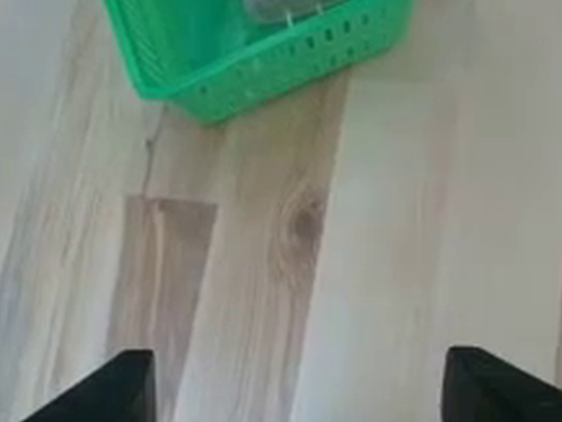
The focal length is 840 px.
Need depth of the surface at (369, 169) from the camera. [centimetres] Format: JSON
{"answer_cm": 33.2}

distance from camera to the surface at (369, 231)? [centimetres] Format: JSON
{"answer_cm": 32.3}

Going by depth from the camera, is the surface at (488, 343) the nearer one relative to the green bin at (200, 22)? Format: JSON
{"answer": true}

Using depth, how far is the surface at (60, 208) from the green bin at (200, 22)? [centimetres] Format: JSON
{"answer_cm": 10.1}

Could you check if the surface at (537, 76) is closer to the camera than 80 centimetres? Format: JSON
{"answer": true}

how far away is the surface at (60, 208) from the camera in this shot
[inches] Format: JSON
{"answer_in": 13.9}

